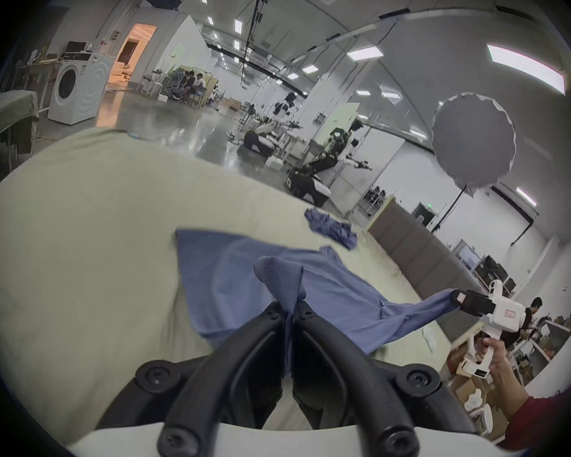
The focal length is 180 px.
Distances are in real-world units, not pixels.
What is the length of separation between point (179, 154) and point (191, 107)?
5.762 meters

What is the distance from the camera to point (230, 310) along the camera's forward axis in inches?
10.53

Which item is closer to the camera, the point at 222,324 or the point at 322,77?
the point at 222,324

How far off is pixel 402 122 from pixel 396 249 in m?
8.776

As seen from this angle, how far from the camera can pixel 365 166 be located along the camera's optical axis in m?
2.578

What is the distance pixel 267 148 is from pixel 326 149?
146.3cm

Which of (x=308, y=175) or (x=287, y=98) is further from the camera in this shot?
(x=287, y=98)

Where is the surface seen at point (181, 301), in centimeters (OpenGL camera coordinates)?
(-17.8, -12.5, -26.8)

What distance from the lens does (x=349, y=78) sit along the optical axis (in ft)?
14.950

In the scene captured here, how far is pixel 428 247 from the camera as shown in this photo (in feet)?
3.177

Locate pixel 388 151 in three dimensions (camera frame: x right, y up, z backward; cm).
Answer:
(170.3, 127.3, -256.2)

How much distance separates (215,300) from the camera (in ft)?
0.926

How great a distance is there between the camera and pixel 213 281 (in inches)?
12.54

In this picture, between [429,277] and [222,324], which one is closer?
[222,324]

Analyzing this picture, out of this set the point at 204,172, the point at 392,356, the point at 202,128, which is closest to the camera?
the point at 392,356

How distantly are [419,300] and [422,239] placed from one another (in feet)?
1.345

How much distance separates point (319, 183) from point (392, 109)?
7.535 m

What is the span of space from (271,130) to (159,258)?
4.038 metres

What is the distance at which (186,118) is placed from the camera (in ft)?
10.692

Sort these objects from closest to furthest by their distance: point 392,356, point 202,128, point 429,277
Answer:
1. point 392,356
2. point 429,277
3. point 202,128

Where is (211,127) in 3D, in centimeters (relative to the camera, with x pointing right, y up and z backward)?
(-173.4, 233.8, -366.7)

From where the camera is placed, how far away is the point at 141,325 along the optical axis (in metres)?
0.193

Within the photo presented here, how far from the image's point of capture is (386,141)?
8.709 ft
